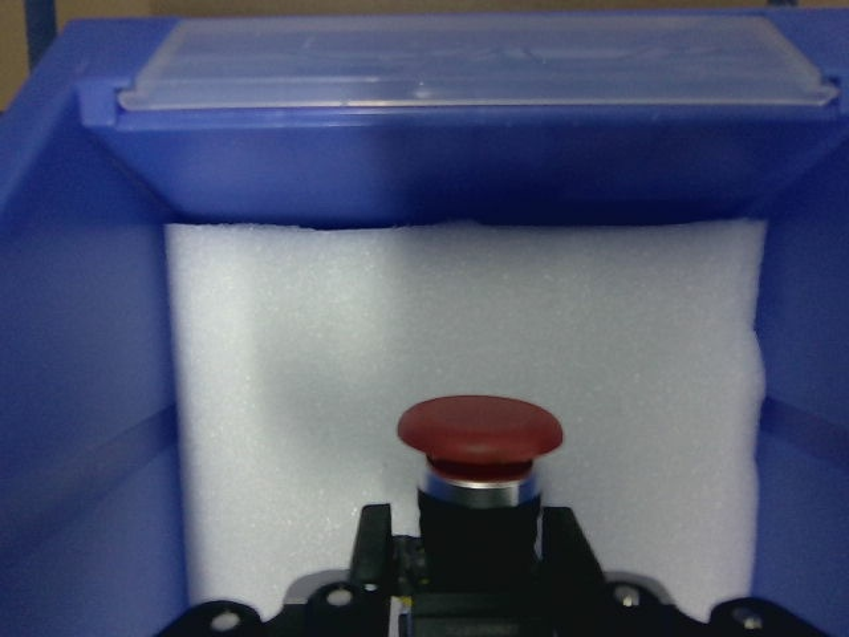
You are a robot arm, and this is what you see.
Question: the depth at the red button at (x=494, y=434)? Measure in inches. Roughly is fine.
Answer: 6 inches

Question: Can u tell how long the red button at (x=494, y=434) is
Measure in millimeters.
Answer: 39 millimeters

